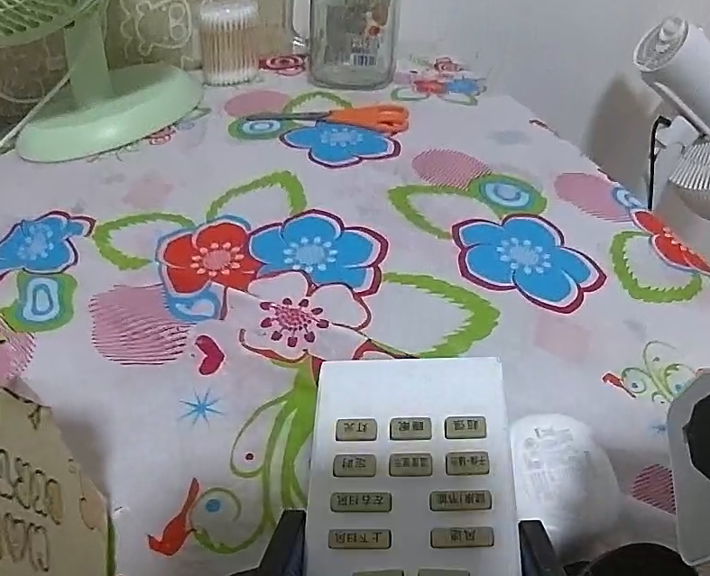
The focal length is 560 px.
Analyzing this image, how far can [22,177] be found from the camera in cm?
37.9

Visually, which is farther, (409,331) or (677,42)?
(677,42)

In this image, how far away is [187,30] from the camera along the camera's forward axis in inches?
20.51

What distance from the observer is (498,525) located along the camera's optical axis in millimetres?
99

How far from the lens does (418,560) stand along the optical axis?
0.096 meters

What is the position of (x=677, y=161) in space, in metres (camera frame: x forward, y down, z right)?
(0.638, -0.186, 0.418)

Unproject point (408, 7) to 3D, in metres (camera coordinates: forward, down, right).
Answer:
(0.577, -0.325, 0.052)

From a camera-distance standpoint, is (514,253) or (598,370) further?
(514,253)

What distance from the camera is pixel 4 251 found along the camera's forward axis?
30.1 cm

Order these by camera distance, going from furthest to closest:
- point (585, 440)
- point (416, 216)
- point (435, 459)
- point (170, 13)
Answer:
point (170, 13) → point (416, 216) → point (585, 440) → point (435, 459)

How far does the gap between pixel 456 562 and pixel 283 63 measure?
1.772ft

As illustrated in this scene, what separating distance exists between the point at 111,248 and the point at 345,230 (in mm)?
134

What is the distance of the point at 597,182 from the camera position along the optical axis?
1.200 ft

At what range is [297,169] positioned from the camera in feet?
1.179

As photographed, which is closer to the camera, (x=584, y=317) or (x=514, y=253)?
(x=584, y=317)

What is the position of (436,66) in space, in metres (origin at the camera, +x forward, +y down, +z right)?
(0.541, -0.233, 0.078)

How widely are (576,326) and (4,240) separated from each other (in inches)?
13.54

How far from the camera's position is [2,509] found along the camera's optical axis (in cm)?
9.8

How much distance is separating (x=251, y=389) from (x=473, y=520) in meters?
0.136

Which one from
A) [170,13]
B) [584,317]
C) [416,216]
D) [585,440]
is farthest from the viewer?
[170,13]

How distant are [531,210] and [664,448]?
0.175 m

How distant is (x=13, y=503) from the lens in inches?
4.09

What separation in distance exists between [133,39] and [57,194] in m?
0.249
